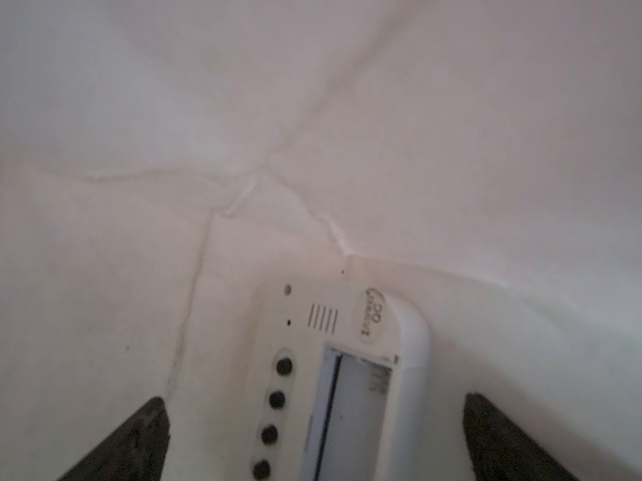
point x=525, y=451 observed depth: 7 cm
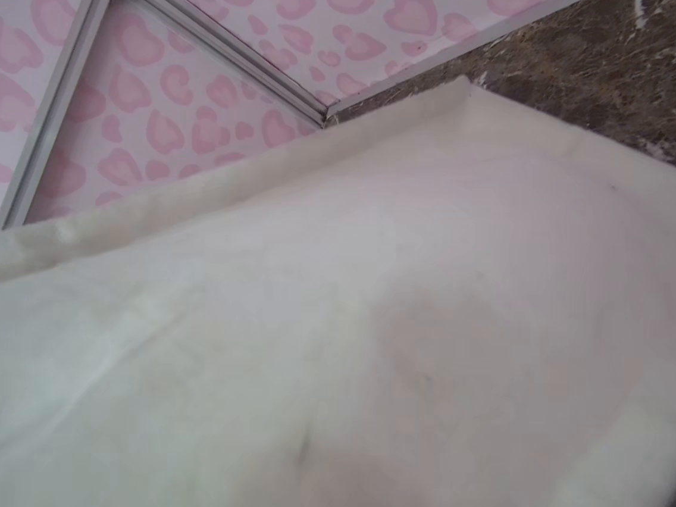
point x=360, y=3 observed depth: 56 cm
